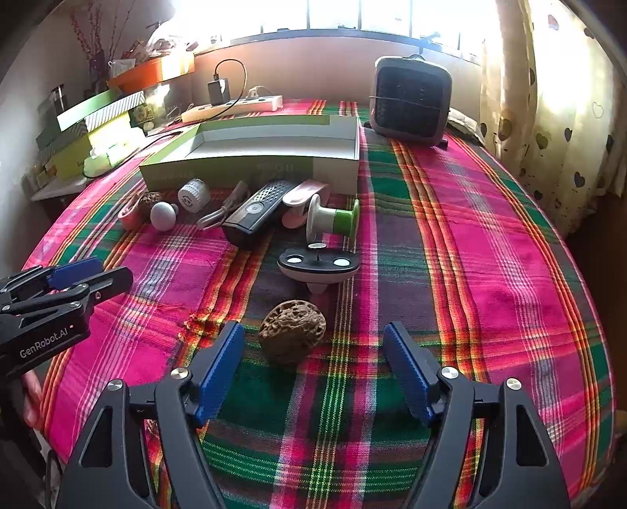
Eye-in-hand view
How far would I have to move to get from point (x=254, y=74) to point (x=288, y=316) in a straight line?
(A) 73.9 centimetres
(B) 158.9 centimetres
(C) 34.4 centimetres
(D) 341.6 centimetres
(A)
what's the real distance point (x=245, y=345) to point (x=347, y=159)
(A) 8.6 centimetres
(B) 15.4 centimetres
(B)
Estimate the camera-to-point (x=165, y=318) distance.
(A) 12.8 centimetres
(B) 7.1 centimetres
(A)
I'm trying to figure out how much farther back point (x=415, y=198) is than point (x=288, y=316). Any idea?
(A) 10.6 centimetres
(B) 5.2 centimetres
(A)
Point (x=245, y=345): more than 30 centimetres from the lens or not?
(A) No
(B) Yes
(A)
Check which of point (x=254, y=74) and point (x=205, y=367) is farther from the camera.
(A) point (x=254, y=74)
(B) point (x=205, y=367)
(A)
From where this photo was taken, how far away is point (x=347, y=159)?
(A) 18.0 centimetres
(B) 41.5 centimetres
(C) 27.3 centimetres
(A)
